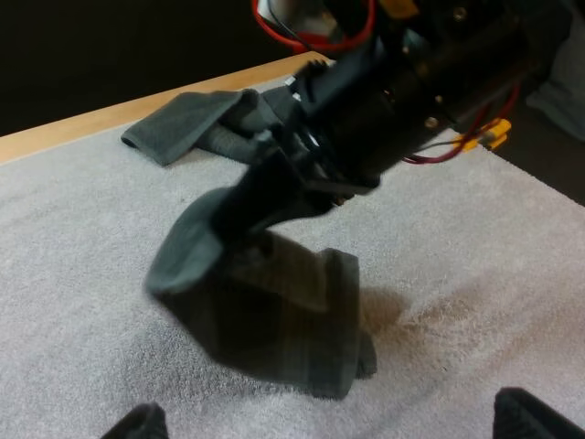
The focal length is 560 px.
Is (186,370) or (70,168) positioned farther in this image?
(70,168)

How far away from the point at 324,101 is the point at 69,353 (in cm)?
30.0

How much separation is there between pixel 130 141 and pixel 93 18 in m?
0.241

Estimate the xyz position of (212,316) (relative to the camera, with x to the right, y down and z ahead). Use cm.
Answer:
(-5.3, 5.2, 32.9)

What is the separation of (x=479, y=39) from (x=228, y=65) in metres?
0.735

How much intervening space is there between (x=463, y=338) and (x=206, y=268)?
285 millimetres

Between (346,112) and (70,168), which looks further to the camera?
(70,168)

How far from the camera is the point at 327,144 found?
26.8cm

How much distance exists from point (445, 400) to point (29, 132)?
1.732ft

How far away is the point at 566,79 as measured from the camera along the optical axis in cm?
106.6

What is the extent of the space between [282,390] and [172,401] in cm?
8.5

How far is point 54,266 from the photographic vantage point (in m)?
0.496

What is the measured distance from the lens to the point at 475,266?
0.567m

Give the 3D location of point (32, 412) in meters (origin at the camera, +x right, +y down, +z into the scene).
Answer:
(-0.192, 0.131, 0.399)

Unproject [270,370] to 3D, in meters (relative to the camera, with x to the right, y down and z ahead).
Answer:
(-0.021, 0.092, 0.362)

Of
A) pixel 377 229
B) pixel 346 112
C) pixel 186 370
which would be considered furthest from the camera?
pixel 377 229

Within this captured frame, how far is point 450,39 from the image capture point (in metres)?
0.243

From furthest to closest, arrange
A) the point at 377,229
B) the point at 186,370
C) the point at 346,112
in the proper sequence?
1. the point at 377,229
2. the point at 186,370
3. the point at 346,112

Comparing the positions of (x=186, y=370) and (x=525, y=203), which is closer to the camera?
(x=186, y=370)

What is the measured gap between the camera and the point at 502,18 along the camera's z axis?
0.238 m

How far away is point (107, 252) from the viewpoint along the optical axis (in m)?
0.515

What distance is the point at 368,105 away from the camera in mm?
260

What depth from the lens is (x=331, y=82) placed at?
26.7 centimetres
